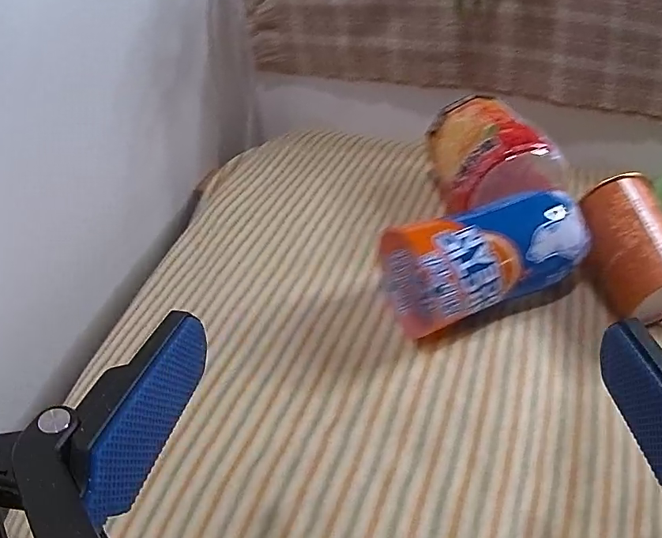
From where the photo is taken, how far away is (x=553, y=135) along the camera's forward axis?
406 mm

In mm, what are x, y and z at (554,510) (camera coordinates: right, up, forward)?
(104, -125, 202)

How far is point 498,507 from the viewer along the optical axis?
20.9cm

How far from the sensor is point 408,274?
27.1cm

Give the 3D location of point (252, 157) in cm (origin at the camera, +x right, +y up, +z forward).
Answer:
(-8.0, 11.0, 47.7)

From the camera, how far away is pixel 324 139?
1.595ft

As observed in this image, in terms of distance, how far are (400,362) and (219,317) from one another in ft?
0.401

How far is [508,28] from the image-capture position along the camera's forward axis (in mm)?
355

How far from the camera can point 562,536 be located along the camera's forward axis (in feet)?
0.626

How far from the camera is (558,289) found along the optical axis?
0.311 meters

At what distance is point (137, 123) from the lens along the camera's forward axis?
378 mm

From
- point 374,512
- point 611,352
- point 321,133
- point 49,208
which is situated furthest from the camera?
point 321,133

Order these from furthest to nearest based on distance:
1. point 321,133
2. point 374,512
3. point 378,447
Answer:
point 321,133
point 378,447
point 374,512

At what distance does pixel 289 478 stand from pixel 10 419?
0.737 ft

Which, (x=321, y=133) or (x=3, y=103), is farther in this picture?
(x=321, y=133)

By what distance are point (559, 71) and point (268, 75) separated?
0.287 meters

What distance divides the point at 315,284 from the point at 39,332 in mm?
215

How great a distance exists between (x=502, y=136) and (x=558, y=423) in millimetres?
193

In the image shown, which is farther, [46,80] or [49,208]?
[49,208]

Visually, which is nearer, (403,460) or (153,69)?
(403,460)

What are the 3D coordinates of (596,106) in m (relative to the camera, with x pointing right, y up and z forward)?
(0.235, 0.140, 0.368)

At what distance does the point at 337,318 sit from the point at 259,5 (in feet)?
1.032

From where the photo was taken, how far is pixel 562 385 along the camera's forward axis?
25.6cm
